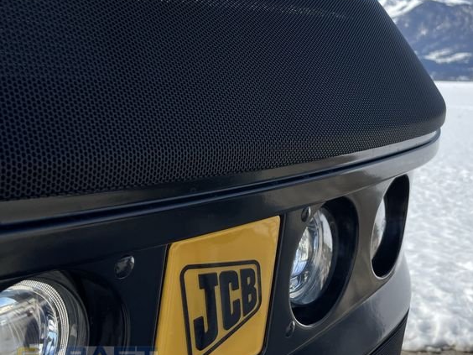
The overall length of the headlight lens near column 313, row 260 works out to 10 centimetres.
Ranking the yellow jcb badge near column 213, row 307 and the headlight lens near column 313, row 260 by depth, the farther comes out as the headlight lens.
